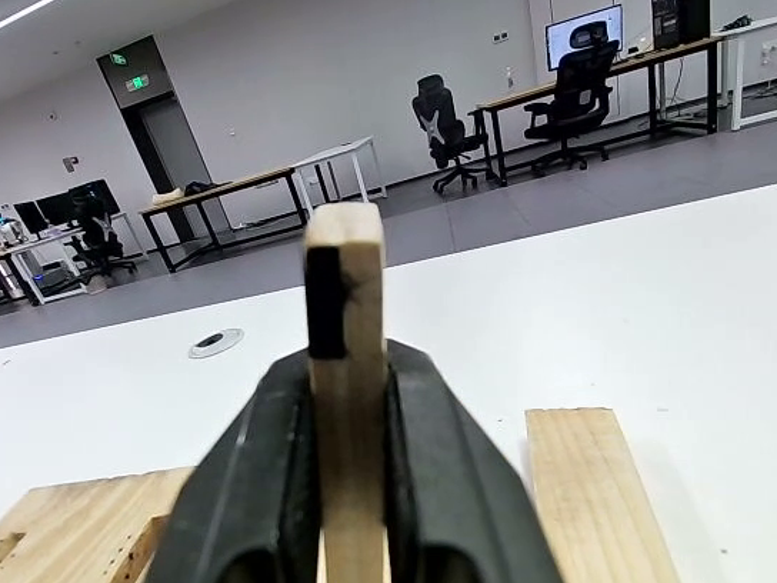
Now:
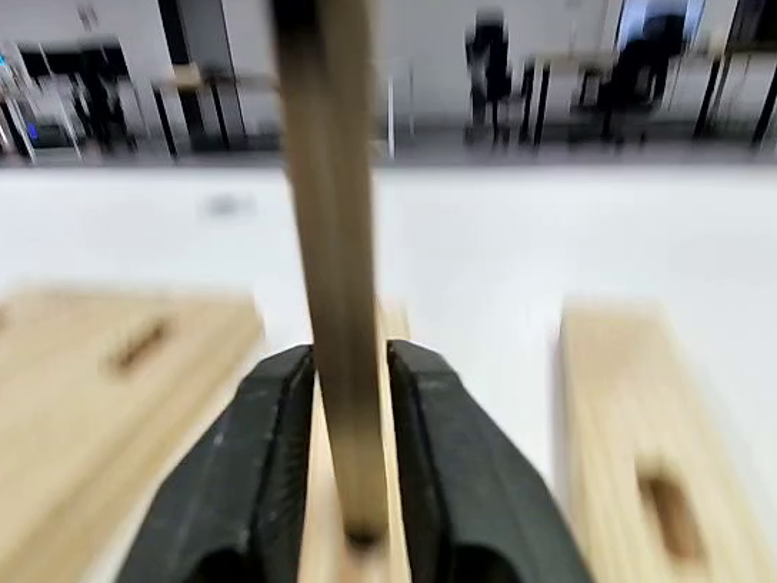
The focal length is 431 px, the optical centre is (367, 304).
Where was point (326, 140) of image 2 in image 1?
moved
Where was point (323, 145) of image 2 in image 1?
moved
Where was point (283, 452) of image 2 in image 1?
on the gripper
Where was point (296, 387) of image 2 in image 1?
on the gripper
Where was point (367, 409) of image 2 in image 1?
on the gripper
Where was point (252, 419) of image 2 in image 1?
on the gripper
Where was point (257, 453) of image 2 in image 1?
on the gripper
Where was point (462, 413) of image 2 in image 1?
on the gripper
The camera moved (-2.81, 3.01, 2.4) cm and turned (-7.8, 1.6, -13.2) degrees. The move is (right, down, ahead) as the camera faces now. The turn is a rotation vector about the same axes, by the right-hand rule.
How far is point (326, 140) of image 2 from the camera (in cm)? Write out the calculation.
Match in image 1: it moved, so can't triangulate
Depth by eye ≈ 6.1 cm
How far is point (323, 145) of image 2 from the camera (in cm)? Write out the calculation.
Match in image 1: it moved, so can't triangulate
Depth by eye ≈ 6.2 cm
